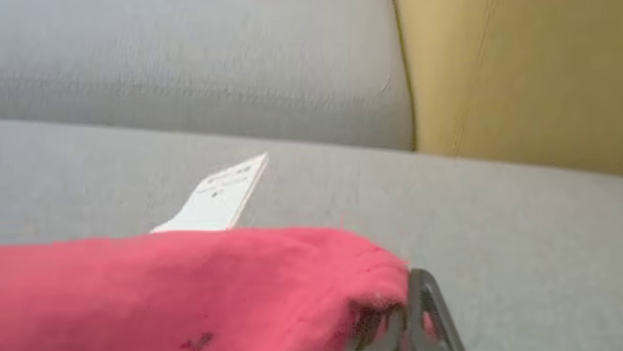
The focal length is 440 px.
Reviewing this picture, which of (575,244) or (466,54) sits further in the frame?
(466,54)

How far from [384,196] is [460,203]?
0.05 meters

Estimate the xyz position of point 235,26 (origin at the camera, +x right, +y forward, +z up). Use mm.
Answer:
(-78, 534, 158)

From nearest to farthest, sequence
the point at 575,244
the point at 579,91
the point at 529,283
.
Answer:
1. the point at 529,283
2. the point at 575,244
3. the point at 579,91

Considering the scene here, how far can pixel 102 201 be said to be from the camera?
26.4 cm

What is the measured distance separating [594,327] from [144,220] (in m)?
0.24

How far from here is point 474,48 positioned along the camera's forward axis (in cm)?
38.8

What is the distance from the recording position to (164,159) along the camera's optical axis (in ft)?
1.01

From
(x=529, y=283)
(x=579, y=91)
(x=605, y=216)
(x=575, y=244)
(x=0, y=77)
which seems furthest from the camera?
(x=0, y=77)

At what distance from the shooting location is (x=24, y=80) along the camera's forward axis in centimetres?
48.6

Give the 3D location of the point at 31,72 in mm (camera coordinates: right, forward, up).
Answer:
(-259, 487, 93)

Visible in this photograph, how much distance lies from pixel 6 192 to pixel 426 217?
231mm

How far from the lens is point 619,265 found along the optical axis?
0.747ft

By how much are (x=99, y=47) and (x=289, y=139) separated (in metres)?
0.20

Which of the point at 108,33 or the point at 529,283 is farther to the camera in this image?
the point at 108,33

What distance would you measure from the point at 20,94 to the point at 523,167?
468 mm

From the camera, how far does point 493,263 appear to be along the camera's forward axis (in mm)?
226

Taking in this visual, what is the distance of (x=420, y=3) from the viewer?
0.56 m

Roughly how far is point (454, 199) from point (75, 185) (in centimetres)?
22.1

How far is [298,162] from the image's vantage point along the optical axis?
31.4 cm

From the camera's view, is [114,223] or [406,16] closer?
[114,223]

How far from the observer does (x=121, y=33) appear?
0.52m

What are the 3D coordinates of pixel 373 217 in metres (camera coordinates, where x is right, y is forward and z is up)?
(0.036, 0.257, -0.024)
